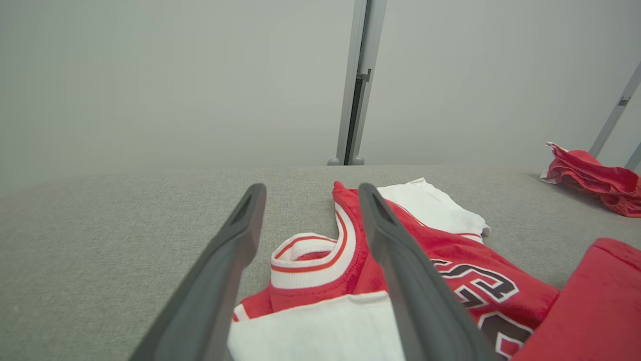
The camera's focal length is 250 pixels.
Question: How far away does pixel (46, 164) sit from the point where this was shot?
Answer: 0.618 m

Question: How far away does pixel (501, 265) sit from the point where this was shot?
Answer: 0.189 m

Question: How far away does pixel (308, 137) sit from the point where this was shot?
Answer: 0.715 m

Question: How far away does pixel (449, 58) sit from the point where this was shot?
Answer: 0.682 m

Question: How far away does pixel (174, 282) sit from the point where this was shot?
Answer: 0.206 m

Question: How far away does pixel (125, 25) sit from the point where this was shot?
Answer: 0.513 m

